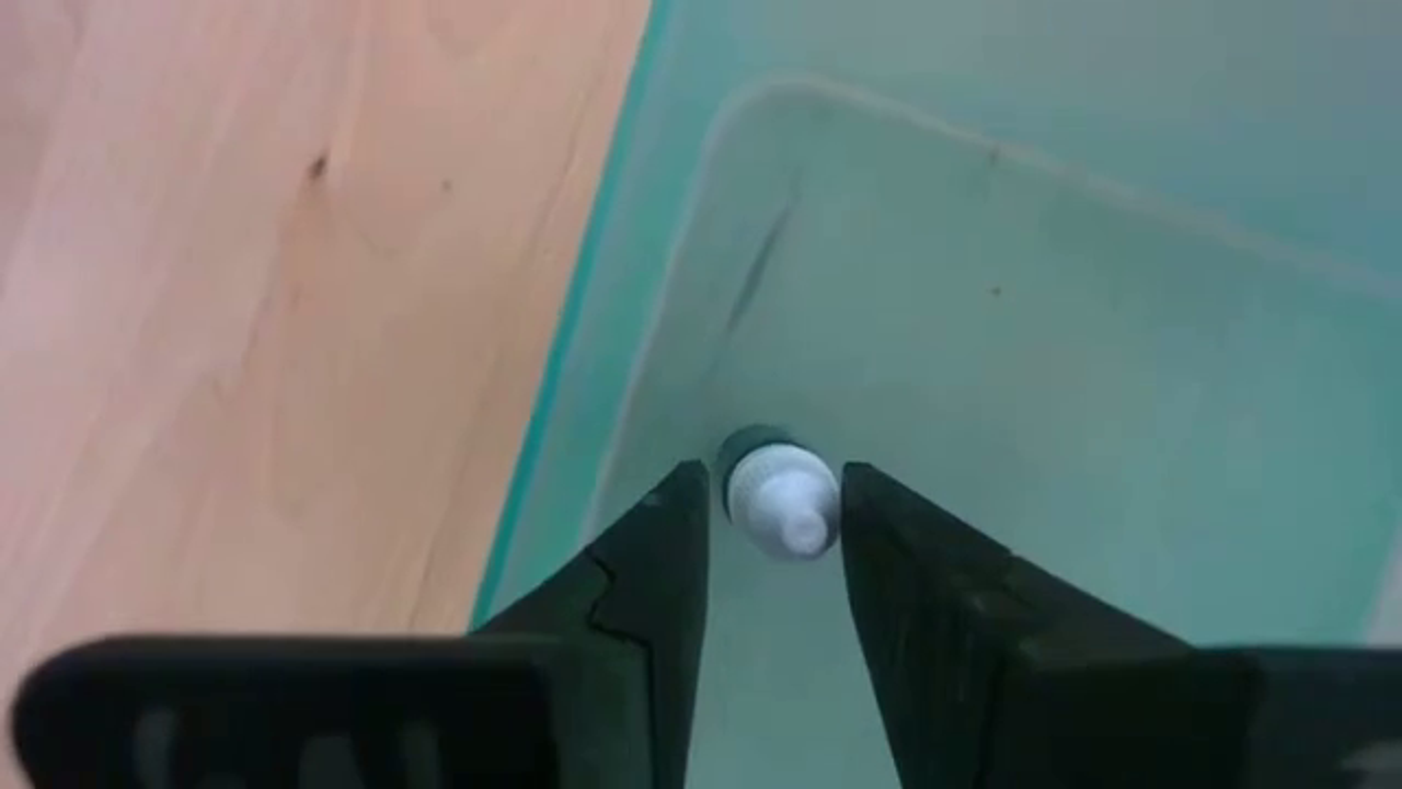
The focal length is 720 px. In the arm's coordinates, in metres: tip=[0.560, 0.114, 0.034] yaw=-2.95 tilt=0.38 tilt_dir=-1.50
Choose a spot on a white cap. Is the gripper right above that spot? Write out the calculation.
White cap: pixel (778, 502)
Going straight down, the gripper lands at: (766, 516)
Offset right in the picture ≈ 0.001 m
Offset up in the picture ≈ 0.002 m
Picture right, in the arm's axes = (cos(yaw), sin(yaw)) = (cos(-2.95), sin(-2.95)) = (-0.982, -0.190)
Picture up, in the arm's axes = (-sin(yaw), cos(yaw)) = (0.190, -0.982)
Move = offset right × picture right + offset up × picture up = 0.001 × (-0.982, -0.190) + 0.002 × (0.190, -0.982) = (-0.001, -0.002) m
Target = tip + move = (0.560, 0.114) + (-0.001, -0.002) = (0.559, 0.112) m
Length of the move = √((-0.001)² + (-0.002)²) = 0.002 m
Lined up (within 0.02 m)? 0.002 < 0.02, so yes
